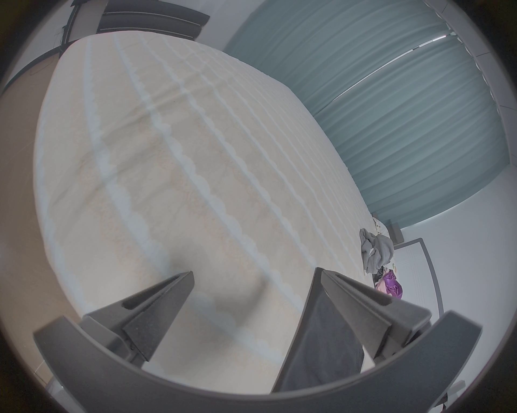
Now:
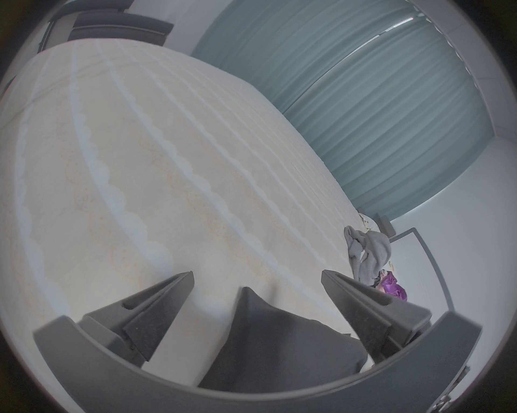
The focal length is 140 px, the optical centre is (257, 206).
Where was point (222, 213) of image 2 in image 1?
[309, 217]
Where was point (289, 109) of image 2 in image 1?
[319, 113]
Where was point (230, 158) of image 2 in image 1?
[305, 182]
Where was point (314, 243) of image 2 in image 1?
[343, 237]
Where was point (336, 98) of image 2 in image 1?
[364, 108]
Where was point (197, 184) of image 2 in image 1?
[299, 201]
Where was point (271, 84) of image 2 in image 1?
[304, 87]
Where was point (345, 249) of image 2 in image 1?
[359, 246]
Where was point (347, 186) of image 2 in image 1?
[365, 191]
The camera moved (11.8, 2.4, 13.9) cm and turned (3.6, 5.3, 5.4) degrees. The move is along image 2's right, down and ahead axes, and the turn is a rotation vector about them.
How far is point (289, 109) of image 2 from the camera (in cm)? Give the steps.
Match in image 1: (319, 113)
Lens distortion: too large to triangulate
Estimated depth: about 120.2 cm
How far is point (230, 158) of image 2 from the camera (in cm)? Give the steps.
Match in image 1: (305, 182)
Lens distortion: small
With the camera's turn undone = (305, 182) rotated by (-3.6, -5.3, -5.4) degrees = (289, 188)
Parallax in x = 289 - 230 = 59 px
Pixels from centre = 289 - 257 = 32 px
Depth = (focal length * move right - pixels from centre * move ahead) / parallax = (140 * 11.8 - 32 * 13.9) / 59 = (1652 - 444.8) / 59 = 1207.2 / 59 = 20.5 cm
